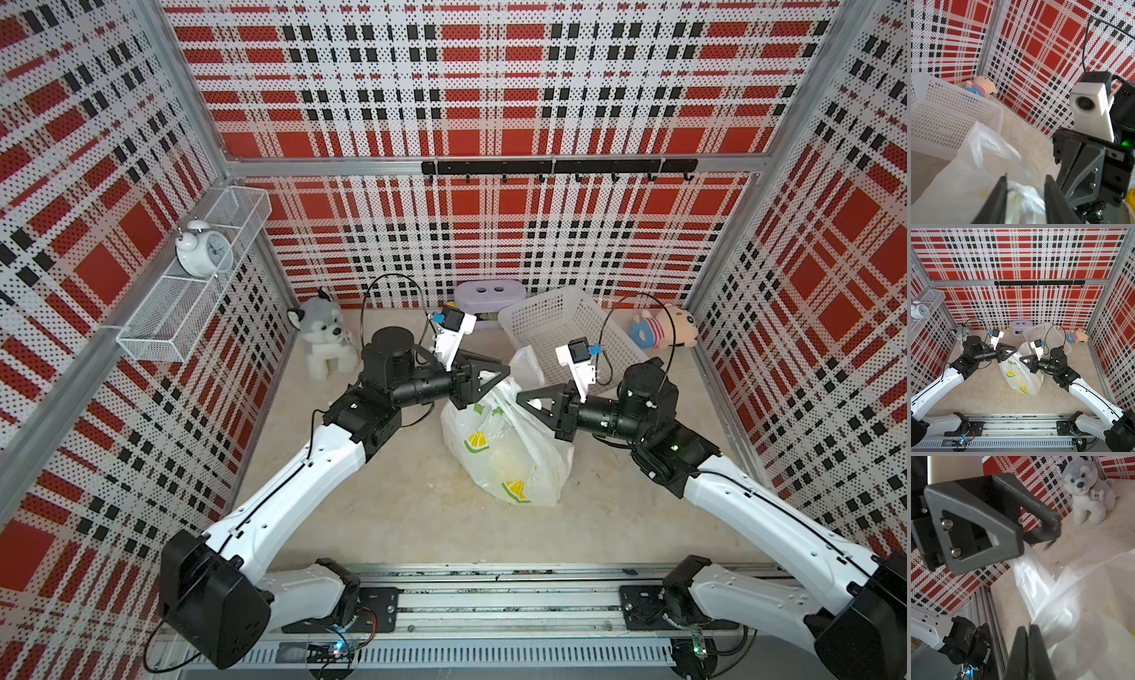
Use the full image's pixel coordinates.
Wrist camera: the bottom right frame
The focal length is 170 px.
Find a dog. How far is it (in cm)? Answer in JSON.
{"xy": [1086, 482], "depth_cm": 53.8}
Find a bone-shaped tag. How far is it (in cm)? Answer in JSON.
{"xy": [1097, 494], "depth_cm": 57.1}
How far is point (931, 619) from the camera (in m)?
0.407
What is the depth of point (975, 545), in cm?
13.9
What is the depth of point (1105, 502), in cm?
59.9
